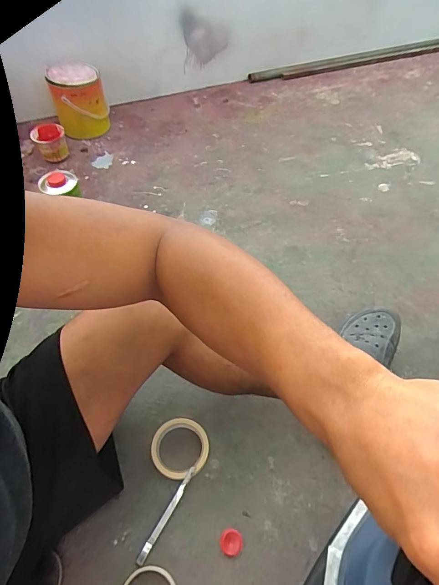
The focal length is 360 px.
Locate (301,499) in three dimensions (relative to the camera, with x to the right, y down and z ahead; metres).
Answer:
(0.138, 0.348, 0.605)

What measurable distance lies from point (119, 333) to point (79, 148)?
2.985 feet

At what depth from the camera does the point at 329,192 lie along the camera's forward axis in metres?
1.061

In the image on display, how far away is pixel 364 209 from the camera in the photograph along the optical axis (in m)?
1.026

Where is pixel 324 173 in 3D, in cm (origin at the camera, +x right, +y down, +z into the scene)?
(32.4, -36.6, 111.0)

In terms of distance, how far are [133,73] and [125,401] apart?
132.6cm

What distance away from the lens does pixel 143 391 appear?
0.700 meters

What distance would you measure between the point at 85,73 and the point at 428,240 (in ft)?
3.726

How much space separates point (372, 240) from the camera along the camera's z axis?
95.8cm

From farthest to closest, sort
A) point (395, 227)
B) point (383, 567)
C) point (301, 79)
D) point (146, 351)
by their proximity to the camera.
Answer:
point (301, 79) > point (395, 227) > point (146, 351) > point (383, 567)

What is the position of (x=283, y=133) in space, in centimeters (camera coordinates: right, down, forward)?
(21.7, -54.2, 122.7)

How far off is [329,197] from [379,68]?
0.914 meters

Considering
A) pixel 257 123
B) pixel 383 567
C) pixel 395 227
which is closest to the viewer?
pixel 383 567

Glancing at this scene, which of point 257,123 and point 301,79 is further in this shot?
point 301,79

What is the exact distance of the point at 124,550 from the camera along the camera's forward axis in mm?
558

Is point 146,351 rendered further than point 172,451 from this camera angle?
No

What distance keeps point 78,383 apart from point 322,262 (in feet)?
2.090

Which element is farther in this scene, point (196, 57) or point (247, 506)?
point (196, 57)

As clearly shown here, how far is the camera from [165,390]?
705mm

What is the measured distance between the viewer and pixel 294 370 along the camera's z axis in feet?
0.734

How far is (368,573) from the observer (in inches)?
14.03

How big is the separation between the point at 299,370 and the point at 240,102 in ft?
4.555

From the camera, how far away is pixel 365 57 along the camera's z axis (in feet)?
5.264
